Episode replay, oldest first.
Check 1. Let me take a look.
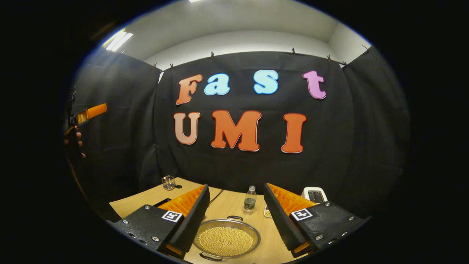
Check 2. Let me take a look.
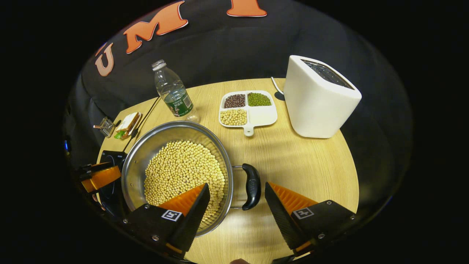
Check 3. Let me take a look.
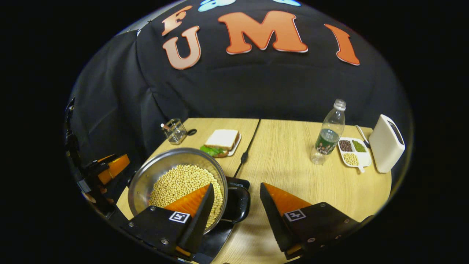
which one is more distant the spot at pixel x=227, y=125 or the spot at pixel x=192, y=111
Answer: The spot at pixel x=192, y=111 is farther.
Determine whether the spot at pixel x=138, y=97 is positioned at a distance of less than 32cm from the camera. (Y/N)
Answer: N
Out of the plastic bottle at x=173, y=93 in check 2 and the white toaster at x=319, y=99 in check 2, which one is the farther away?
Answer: the plastic bottle
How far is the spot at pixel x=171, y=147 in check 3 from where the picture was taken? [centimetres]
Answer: Depth: 42.3cm.
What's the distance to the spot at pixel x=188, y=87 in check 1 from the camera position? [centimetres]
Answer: 83.8cm from the camera.
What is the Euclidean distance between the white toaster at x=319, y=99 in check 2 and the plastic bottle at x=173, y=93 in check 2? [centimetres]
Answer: It comes to 29.0cm.
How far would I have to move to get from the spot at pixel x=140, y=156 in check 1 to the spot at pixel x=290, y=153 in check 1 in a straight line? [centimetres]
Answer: About 129.1cm apart.
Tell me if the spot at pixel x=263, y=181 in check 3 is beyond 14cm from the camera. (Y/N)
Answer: Y
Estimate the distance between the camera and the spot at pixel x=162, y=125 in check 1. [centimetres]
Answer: I'd estimate 97.9cm.
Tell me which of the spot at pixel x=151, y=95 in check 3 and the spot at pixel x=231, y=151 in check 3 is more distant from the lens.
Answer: The spot at pixel x=151, y=95 in check 3, by depth.
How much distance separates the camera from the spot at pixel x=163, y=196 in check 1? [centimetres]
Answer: The spot at pixel x=163, y=196 in check 1 sits about 57.4cm away.
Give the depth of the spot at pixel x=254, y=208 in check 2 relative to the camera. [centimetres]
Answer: Depth: 17.3cm.
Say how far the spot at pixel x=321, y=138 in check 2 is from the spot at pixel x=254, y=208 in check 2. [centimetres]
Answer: The distance is about 23.9cm.
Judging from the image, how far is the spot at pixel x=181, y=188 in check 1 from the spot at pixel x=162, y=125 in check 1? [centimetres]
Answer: Roughly 67.7cm.
